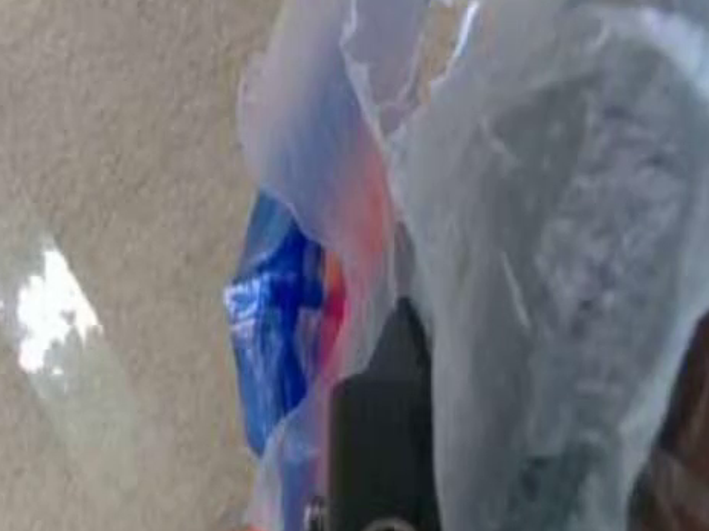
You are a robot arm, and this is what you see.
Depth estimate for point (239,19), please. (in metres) About 0.422 metres from the camera.
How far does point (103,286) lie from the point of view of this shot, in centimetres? About 39.3 centimetres.
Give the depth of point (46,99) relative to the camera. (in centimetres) Maybe 39.8 centimetres.
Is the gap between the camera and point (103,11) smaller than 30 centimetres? no
